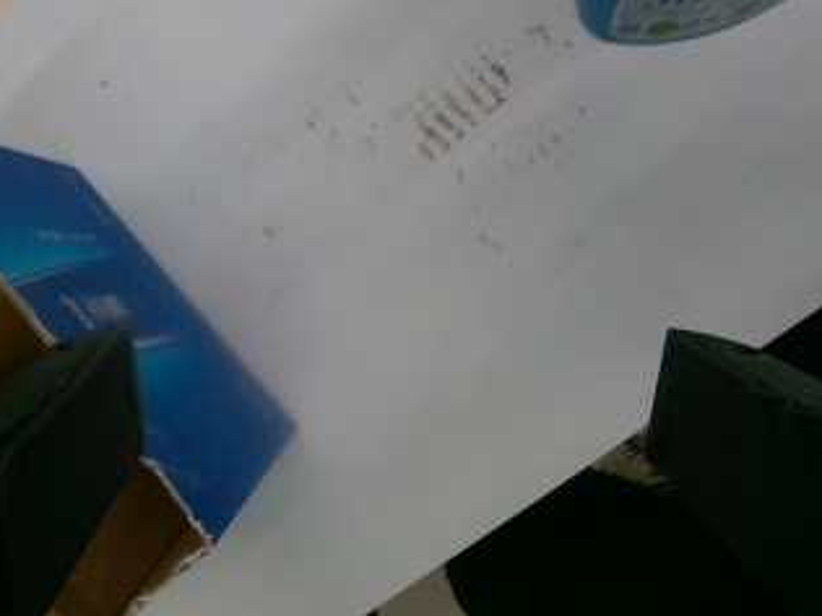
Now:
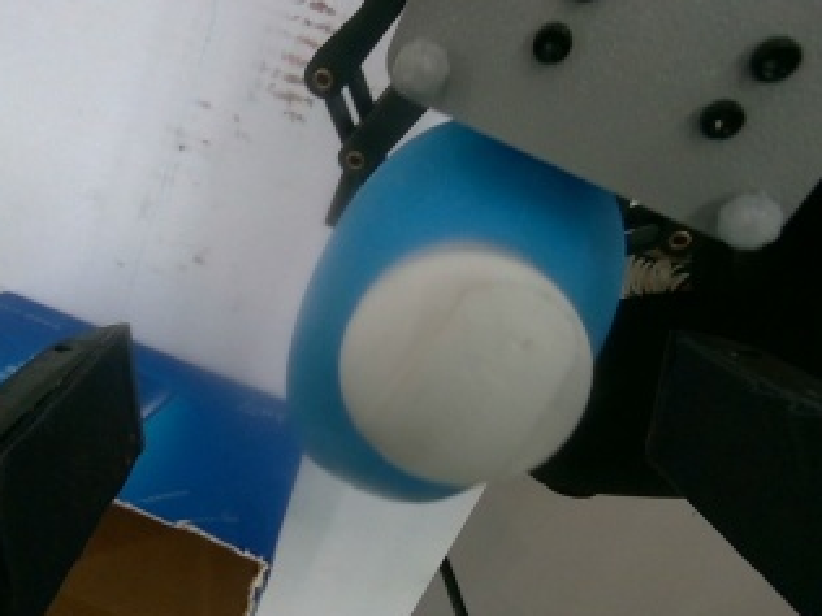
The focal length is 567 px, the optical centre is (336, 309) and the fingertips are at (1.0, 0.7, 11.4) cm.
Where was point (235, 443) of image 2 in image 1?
[222, 415]
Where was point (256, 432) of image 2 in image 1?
[243, 415]
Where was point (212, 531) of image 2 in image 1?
[175, 484]
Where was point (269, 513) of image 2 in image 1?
[231, 497]
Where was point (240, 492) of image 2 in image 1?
[211, 465]
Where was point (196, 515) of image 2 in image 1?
[167, 463]
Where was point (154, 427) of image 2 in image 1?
[158, 359]
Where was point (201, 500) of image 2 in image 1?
[176, 451]
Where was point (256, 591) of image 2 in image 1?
[183, 566]
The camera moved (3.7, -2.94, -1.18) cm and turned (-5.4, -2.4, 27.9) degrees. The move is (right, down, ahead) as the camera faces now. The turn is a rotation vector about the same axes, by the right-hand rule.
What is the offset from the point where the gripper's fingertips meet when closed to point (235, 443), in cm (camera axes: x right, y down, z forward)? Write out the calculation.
In image 1: (222, 415)
Lens distortion: small
Corrected for the turn = (222, 415) rotated by (5.4, 2.4, -27.9) degrees = (296, 396)
Disparity in x = 296 - 235 = 61 px
Pixels from centre = 296 - 336 = -40 px
Depth = (focal length * move right - pixels from centre * move ahead) / disparity = (567 * 3.7 - (-40) * (-1.18)) / 61 = (2097.9 - 47.2) / 61 = 2050.7 / 61 = 33.6 cm
Right of the camera = (x - centre x) * depth / focal length = (235 - 336) * 33.6 / 567 = -6.0 cm
Down from the camera = (y - centre y) * depth / focal length = (443 - 309) * 33.6 / 567 = 7.9 cm
From the fingertips = (right, down, depth) - fingertips = (-6.0, 7.9, 33.6) - (1.0, 0.7, 11.4) = (-7.0, 7.2, 22.2) cm
Between the fingers? no
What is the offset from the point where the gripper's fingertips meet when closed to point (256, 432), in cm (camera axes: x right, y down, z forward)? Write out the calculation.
In image 1: (243, 415)
Lens distortion: small
Corrected for the turn = (243, 415) rotated by (5.4, 2.4, -27.9) degrees = (314, 387)
Disparity in x = 314 - 256 = 58 px
Pixels from centre = 314 - 336 = -22 px
Depth = (focal length * move right - pixels from centre * move ahead) / disparity = (567 * 3.7 - (-22) * (-1.18)) / 58 = (2097.9 - 25.96) / 58 = 2071.94 / 58 = 35.7 cm
Right of the camera = (x - centre x) * depth / focal length = (256 - 336) * 35.7 / 567 = -5.0 cm
Down from the camera = (y - centre y) * depth / focal length = (432 - 309) * 35.7 / 567 = 7.7 cm
From the fingertips = (right, down, depth) - fingertips = (-5.0, 7.7, 35.7) - (1.0, 0.7, 11.4) = (-6.0, 7.0, 24.3) cm
Between the fingers? no
